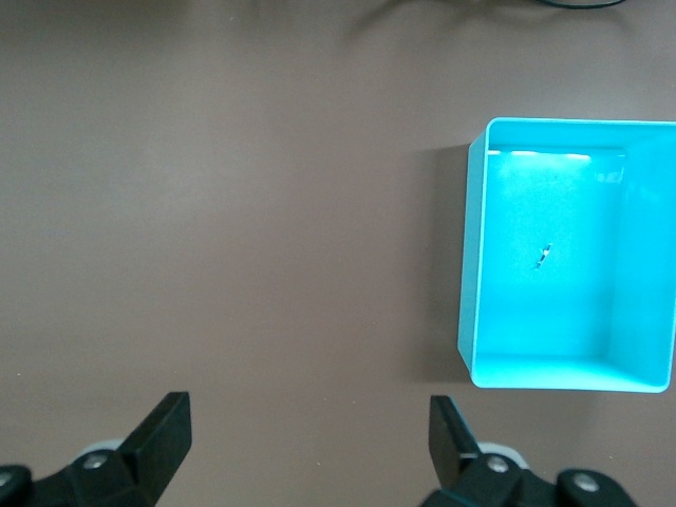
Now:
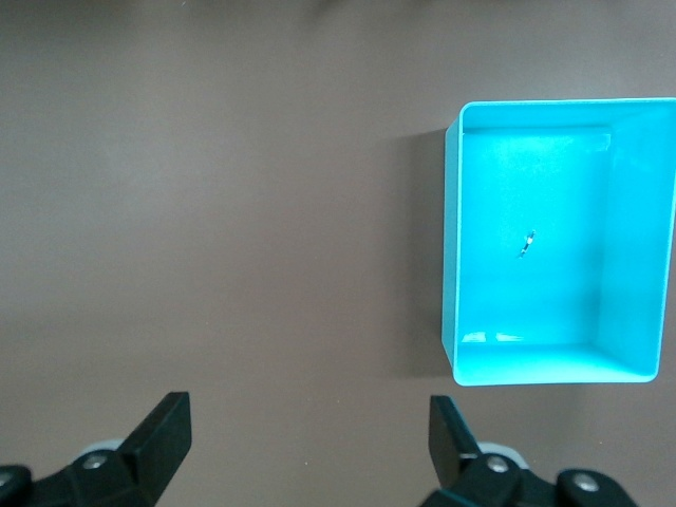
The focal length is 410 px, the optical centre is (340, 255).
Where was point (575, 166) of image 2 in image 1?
[590, 184]
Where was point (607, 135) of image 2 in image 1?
[621, 157]
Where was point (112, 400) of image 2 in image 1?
[133, 391]
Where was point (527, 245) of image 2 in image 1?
[543, 257]
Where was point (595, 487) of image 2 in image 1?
on the gripper
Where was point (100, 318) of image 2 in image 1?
[129, 309]
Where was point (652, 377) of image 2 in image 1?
[664, 388]
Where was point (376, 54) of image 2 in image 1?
[407, 72]
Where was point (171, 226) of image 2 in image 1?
[204, 223]
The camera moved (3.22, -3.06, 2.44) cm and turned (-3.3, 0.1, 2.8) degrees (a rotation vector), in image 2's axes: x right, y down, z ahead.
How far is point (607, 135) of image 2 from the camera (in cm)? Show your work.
Same point in image 1: (621, 157)
Lens distortion: small
Corrected for the turn = (621, 157) rotated by (3.3, -0.1, -2.8) degrees = (619, 118)
Disparity in y = 118 - 135 = -17 px
Pixels from centre = 118 - 255 = -137 px
Depth = (focal length × move down - pixels from centre × move ahead) / disparity = (410 × (-3.06) - (-137) × 2.44) / (-17) = (-1254.6 - (-334.28)) / (-17) = -920.32 / (-17) = 54.1 cm
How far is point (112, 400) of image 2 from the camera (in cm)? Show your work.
Same point in image 1: (133, 391)
Lens distortion: small
Corrected for the turn = (133, 391) rotated by (3.3, -0.1, -2.8) degrees = (142, 375)
Disparity in x = 142 - 112 = 30 px
Pixels from centre = 142 - 340 = -198 px
Depth = (focal length × move right - pixels from centre × move ahead) / disparity = (410 × 3.22 - (-198) × 2.44) / 30 = (1320.2 - (-483.12)) / 30 = 1803.32 / 30 = 60.1 cm
